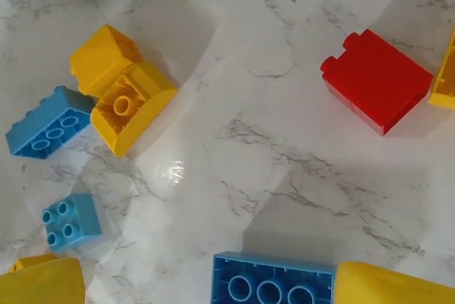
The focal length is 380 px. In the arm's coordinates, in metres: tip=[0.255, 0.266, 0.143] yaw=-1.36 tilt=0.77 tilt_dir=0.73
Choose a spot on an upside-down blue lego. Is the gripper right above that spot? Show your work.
Upside-down blue lego: at (274, 294)
Where the gripper would land: (311, 246)
Offset right in the picture ≈ -0.017 m
Offset up in the picture ≈ -0.024 m
Picture right, in the arm's axes = (cos(yaw), sin(yaw)) = (cos(-1.36), sin(-1.36)) = (0.209, -0.978)
Picture up, in the arm's axes = (-sin(yaw), cos(yaw)) = (0.978, 0.209)
Move = offset right × picture right + offset up × picture up = -0.017 × (0.209, -0.978) + (-0.024) × (0.978, 0.209) = (-0.027, 0.012) m
Target = tip + move = (0.255, 0.266) + (-0.027, 0.012) = (0.228, 0.278) m
Distance to move = √((-0.027)² + 0.012²) = 0.030 m
Lined up (within 0.02 m)? 0.030 ≥ 0.02, so no
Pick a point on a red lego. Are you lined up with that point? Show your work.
Red lego: at (376, 79)
Where the gripper would land: (311, 246)
Offset right in the picture ≈ 0.041 m
Offset up in the picture ≈ 0.079 m
Picture right, in the arm's axes = (cos(yaw), sin(yaw)) = (cos(-1.36), sin(-1.36)) = (0.209, -0.978)
Picture up, in the arm's axes = (-sin(yaw), cos(yaw)) = (0.978, 0.209)
Move = offset right × picture right + offset up × picture up = 0.041 × (0.209, -0.978) + 0.079 × (0.978, 0.209) = (0.086, -0.024) m
Target = tip + move = (0.255, 0.266) + (0.086, -0.024) = (0.341, 0.242) m
Distance to move = √(0.086² + (-0.024)²) = 0.089 m
Lined up (within 0.02 m)? 0.089 ≥ 0.02, so no
